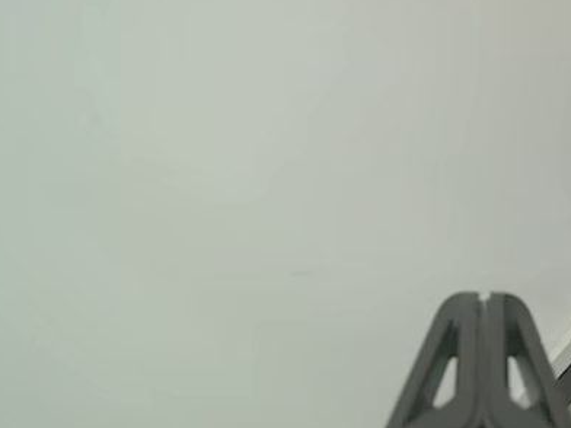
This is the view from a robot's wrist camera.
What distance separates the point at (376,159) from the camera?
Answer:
about 28.0 in
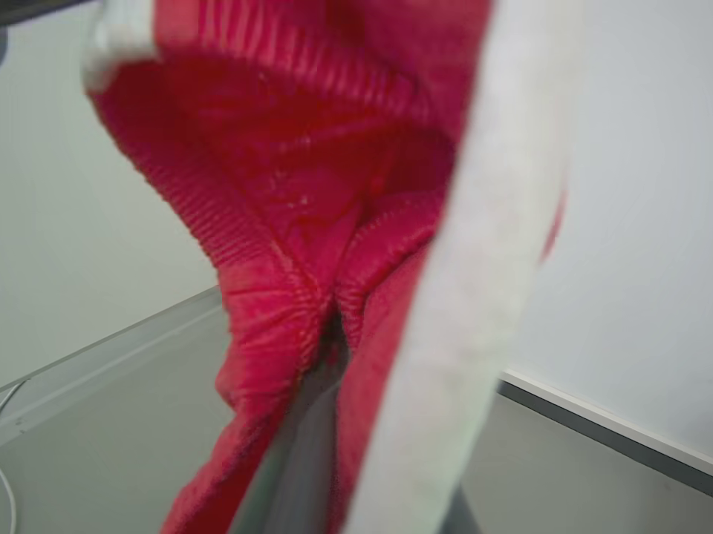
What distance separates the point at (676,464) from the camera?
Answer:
about 22.1 in
